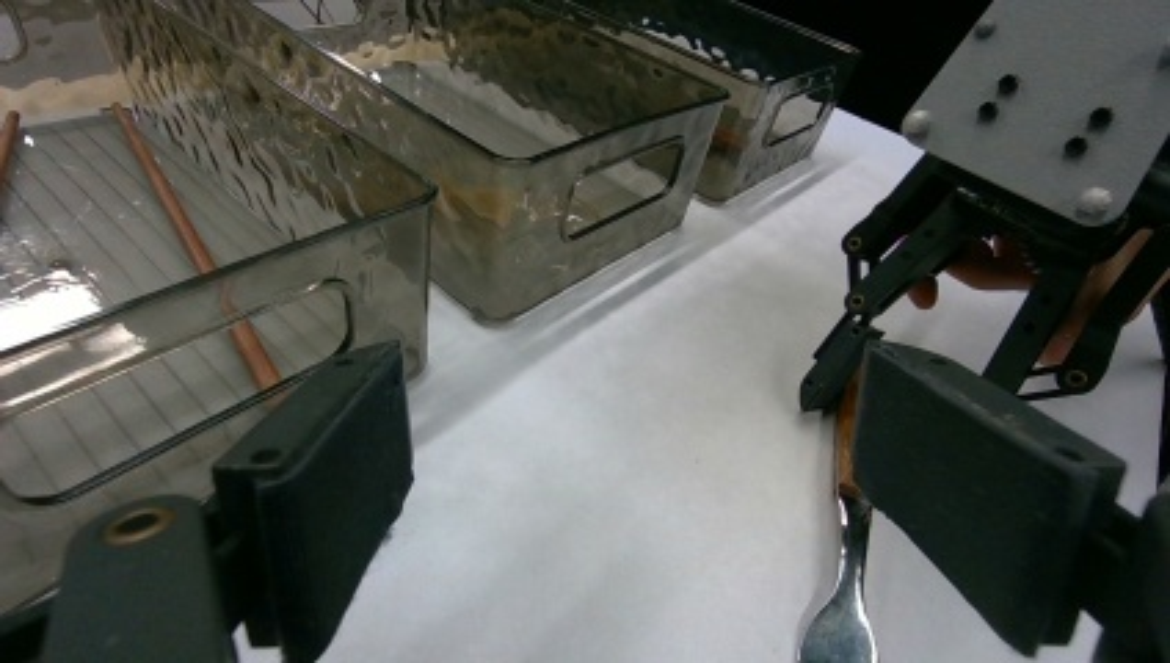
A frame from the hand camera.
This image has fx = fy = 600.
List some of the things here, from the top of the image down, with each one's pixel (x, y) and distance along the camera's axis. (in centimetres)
1. clear plastic bin: [798, 40], 42.8 cm
2. clear plastic bin: [556, 150], 21.3 cm
3. brown wooden stick: [244, 335], 21.3 cm
4. clear plastic bin: [125, 368], 13.0 cm

